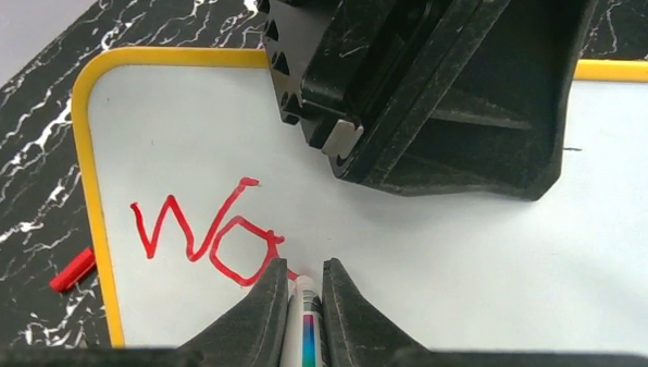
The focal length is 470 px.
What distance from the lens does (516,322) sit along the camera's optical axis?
170mm

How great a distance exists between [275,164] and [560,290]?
110mm

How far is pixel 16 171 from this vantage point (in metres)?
0.441

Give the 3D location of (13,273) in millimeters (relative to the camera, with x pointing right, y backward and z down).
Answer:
(-263, -385, 76)

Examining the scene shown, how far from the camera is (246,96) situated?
0.534 feet

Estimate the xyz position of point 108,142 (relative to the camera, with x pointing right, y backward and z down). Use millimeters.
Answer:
(-79, -170, -15)

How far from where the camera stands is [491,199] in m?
0.162

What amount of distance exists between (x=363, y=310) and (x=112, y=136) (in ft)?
0.390

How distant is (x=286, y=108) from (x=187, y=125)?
0.242 ft

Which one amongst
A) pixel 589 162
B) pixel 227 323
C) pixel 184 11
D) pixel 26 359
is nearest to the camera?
pixel 26 359

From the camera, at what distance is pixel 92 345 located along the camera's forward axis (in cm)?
34.8

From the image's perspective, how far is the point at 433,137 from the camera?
4.97 inches

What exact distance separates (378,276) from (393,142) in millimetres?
79

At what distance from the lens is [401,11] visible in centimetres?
9.8

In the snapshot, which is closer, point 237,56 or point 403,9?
point 403,9

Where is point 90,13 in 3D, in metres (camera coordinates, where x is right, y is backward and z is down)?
(-0.273, -0.552, -0.198)

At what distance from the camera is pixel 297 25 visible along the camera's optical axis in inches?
4.29

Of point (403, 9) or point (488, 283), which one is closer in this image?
point (403, 9)

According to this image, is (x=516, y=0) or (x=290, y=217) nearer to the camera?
(x=516, y=0)

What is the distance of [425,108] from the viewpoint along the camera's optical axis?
101 mm

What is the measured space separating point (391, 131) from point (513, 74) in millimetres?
40

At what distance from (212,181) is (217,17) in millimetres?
408

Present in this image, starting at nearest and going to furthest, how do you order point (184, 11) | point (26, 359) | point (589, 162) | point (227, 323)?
point (26, 359) → point (227, 323) → point (589, 162) → point (184, 11)
